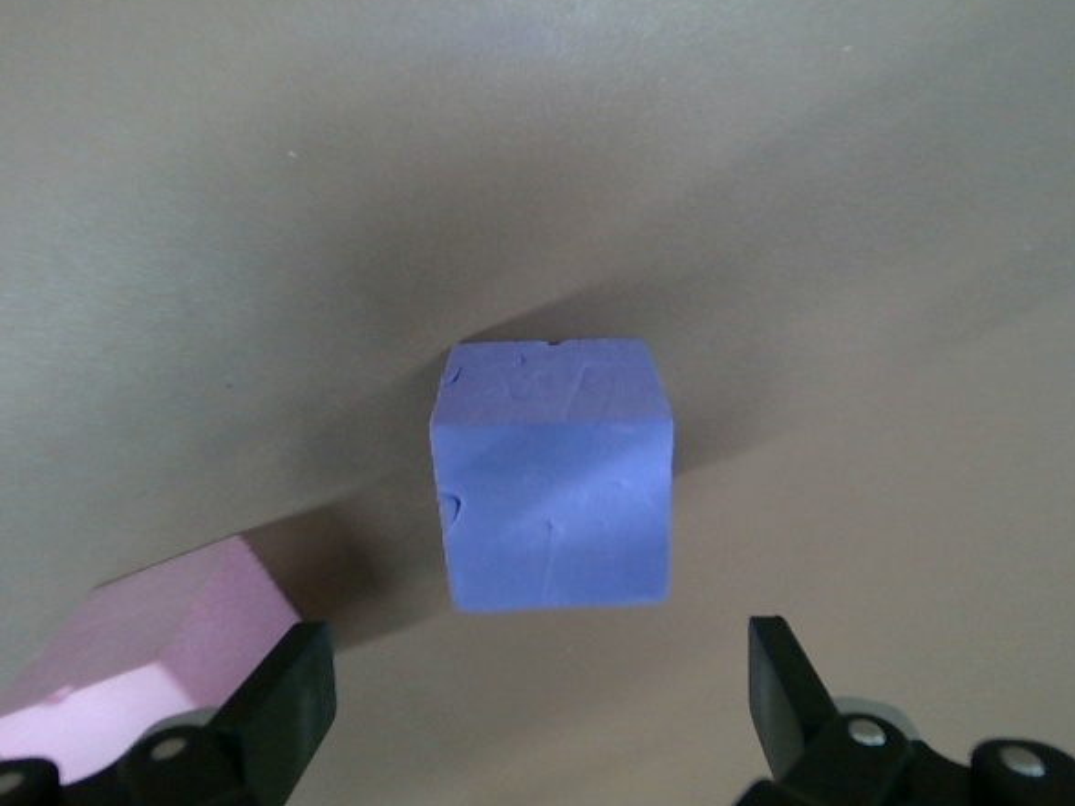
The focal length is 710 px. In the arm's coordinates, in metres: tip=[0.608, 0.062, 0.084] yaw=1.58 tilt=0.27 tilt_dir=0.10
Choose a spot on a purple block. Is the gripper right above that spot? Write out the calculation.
Purple block: pixel (551, 432)
Going straight down, the gripper lands at: (545, 548)
Gap right in the picture ~ 0.003 m
Gap up in the picture ~ 0.035 m
Picture right, in the arm's axes = (cos(yaw), sin(yaw)) = (cos(1.58), sin(1.58)) = (-0.009, 1.000)
Picture up, in the arm's axes = (-sin(yaw), cos(yaw)) = (-1.000, -0.009)
Move = gap right * picture right + gap up * picture up = 0.003 * (-0.009, 1.000) + 0.035 * (-1.000, -0.009) = (-0.035, 0.003) m
Goal = tip + move = (0.608, 0.062) + (-0.035, 0.003) = (0.573, 0.065) m
Length of the move = sqrt((-0.035)**2 + 0.003**2) = 0.035 m
Lined up (within 0.02 m)? 0.035 >= 0.02, so no
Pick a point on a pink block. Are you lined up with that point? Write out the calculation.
Pink block: pixel (165, 640)
Going straight down, the gripper lands at: (545, 548)
Gap right in the picture ~ -0.115 m
Gap up in the picture ~ -0.036 m
Picture right, in the arm's axes = (cos(yaw), sin(yaw)) = (cos(1.58), sin(1.58)) = (-0.009, 1.000)
Picture up, in the arm's axes = (-sin(yaw), cos(yaw)) = (-1.000, -0.009)
Move = gap right * picture right + gap up * picture up = -0.115 * (-0.009, 1.000) + (-0.036) * (-1.000, -0.009) = (0.037, -0.115) m
Goal = tip + move = (0.608, 0.062) + (0.037, -0.115) = (0.645, -0.053) m
Length of the move = sqrt(0.037**2 + (-0.115)**2) = 0.121 m
Lined up (within 0.02 m)? 0.121 >= 0.02, so no
